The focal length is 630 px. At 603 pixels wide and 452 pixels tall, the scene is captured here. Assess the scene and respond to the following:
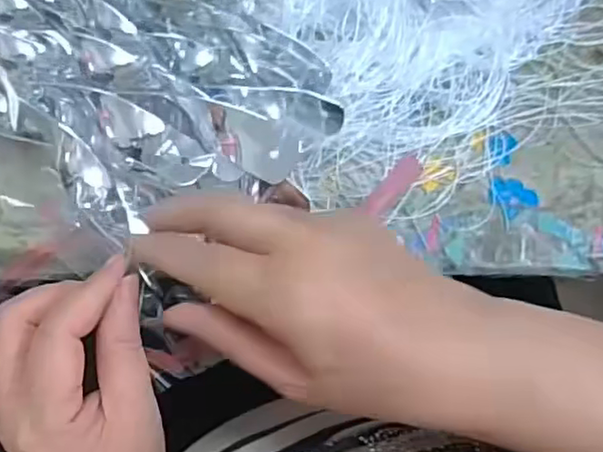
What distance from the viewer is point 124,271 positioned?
0.254 m

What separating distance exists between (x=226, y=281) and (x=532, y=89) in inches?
9.31

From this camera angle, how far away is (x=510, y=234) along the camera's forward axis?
36.9 centimetres

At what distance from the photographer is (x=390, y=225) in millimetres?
364

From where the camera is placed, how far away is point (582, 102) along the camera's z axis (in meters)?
0.387

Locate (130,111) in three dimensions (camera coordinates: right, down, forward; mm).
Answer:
(-83, -54, 294)

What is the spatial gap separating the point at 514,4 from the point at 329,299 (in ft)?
0.791

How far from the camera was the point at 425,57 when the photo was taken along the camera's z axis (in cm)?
36.8

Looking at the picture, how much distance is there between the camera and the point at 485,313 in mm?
240

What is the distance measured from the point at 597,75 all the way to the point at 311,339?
0.259m

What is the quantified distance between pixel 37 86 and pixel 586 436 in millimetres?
275

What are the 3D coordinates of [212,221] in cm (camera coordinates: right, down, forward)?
(-3.6, -0.1, 24.1)

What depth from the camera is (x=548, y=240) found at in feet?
1.221

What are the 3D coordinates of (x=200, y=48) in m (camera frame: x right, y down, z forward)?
(-0.055, -0.093, 0.332)

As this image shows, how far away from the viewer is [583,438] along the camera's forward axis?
231mm

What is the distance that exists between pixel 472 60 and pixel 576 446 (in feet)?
0.718

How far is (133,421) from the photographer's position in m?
0.245

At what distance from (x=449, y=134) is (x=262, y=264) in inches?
7.15
